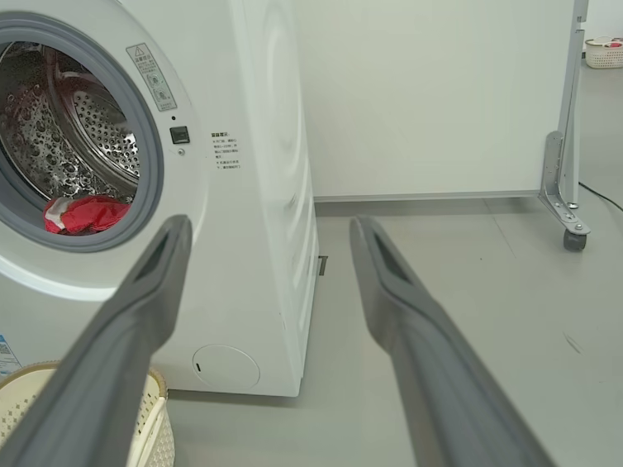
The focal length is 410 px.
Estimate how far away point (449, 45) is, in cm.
85.0
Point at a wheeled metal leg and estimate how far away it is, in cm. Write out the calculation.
Location: (576, 229)
Edge pixels: (545, 144), (574, 251)
Span in pixels = sqrt((574 - 545)^2 + (251 - 144)^2) = 111 px
Actual span ≈ 24.1 cm
Distance = focal length * actual span / span in pixels = 410 * 24.1 / 111 = 89.0 cm
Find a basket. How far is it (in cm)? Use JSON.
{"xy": [606, 57], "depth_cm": 204.3}
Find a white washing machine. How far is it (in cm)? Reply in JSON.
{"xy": [54, 26], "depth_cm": 42.6}
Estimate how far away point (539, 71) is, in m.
0.833
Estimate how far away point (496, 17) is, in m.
0.803
